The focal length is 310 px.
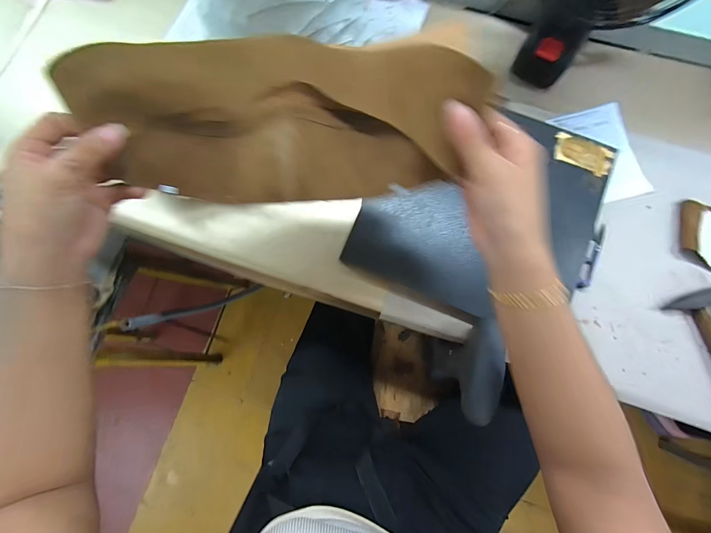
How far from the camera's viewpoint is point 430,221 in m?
0.43

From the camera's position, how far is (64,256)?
0.24 meters

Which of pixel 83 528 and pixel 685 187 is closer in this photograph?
pixel 83 528

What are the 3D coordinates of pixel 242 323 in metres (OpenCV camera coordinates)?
(-0.405, 0.204, 1.118)

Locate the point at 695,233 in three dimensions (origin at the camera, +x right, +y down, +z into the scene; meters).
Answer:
(0.464, -0.045, 0.427)

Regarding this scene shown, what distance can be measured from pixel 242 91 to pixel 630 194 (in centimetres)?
53.1

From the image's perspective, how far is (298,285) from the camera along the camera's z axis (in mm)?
442

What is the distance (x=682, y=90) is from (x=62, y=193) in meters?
0.79

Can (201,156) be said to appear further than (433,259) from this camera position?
No

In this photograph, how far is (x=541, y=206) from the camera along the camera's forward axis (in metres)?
0.24

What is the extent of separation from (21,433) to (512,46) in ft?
2.43

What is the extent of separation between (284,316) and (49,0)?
3.032 feet

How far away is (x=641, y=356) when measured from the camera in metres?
0.41

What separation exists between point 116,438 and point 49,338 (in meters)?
1.11

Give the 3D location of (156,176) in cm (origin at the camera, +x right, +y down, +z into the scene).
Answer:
(-17.1, -7.7, 26.9)

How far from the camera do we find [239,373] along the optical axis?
1101 millimetres

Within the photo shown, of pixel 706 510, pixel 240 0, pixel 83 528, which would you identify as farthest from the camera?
pixel 706 510

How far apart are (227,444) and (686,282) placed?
1.22 metres

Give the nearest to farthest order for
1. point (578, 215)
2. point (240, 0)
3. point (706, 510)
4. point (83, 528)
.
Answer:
point (83, 528) < point (240, 0) < point (578, 215) < point (706, 510)

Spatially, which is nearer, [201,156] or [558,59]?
[201,156]

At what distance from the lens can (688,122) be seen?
1.616ft

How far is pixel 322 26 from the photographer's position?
409 millimetres

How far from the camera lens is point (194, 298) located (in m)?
1.24
